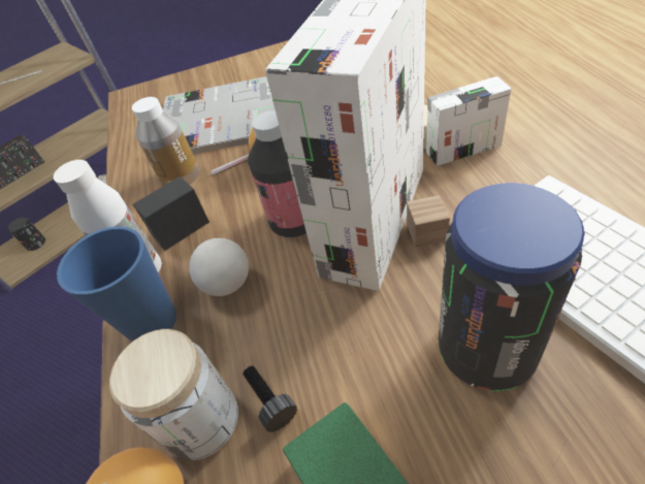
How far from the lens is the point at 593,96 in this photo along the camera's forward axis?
590 millimetres

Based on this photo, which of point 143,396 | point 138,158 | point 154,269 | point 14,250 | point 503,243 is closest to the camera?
point 503,243

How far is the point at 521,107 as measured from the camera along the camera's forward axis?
0.60 m

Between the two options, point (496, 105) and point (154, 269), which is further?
point (496, 105)

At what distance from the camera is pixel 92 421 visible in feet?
4.06

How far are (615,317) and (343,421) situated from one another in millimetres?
234

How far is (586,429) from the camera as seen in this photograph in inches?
13.18

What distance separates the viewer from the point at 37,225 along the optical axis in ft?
5.91

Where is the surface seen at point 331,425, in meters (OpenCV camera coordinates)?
(0.007, 0.131, 0.329)

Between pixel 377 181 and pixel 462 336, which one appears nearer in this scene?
pixel 462 336

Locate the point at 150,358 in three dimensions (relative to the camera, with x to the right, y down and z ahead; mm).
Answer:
(-117, 79, 313)

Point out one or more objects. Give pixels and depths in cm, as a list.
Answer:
- ball (219, 266): 42.6 cm
- box (354, 127): 30.6 cm
- jar (506, 282): 26.1 cm

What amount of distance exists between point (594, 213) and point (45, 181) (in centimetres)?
161.7

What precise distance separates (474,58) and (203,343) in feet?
1.85

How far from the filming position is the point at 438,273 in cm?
44.5

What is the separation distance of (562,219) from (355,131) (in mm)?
138

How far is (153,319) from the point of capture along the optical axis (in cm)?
41.7

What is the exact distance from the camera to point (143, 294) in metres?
0.39
